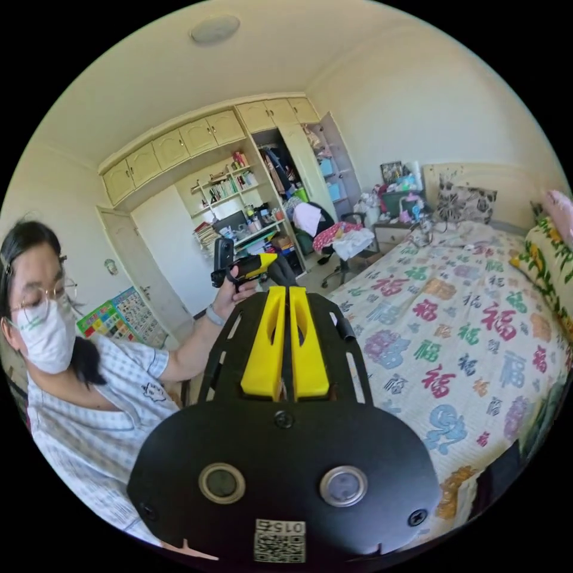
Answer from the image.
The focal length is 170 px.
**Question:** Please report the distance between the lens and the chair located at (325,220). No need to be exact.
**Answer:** 209 cm.

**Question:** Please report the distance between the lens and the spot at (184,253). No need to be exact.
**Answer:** 277 cm.

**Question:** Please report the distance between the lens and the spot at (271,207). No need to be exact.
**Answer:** 276 cm.

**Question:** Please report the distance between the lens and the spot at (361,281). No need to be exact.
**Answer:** 116 cm.

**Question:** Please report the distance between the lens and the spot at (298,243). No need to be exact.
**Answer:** 275 cm.

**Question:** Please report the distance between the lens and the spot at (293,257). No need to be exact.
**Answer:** 286 cm.

